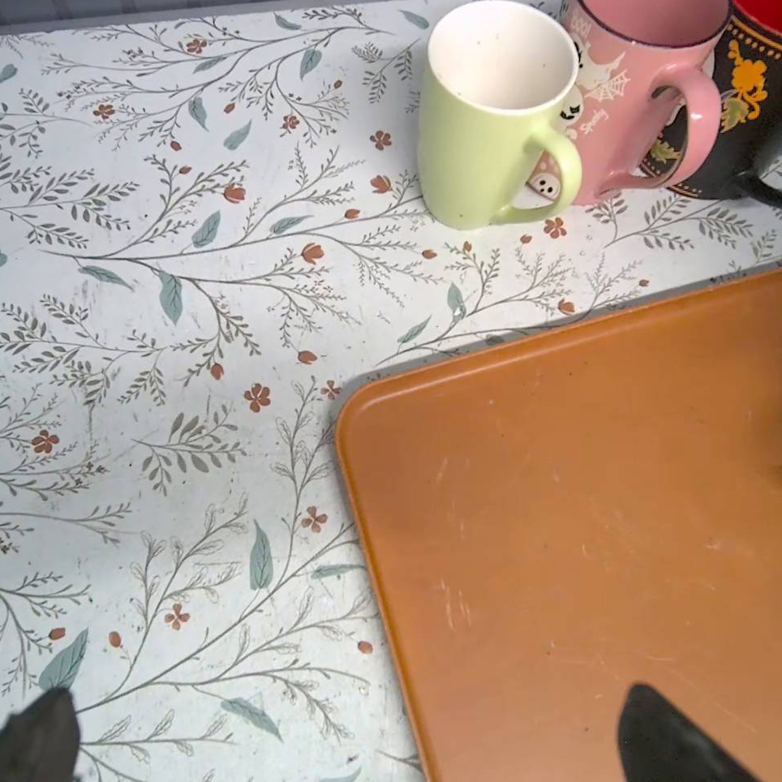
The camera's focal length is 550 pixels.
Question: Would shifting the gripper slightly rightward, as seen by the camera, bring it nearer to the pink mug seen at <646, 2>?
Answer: yes

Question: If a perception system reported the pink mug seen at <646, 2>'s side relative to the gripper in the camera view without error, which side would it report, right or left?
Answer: right

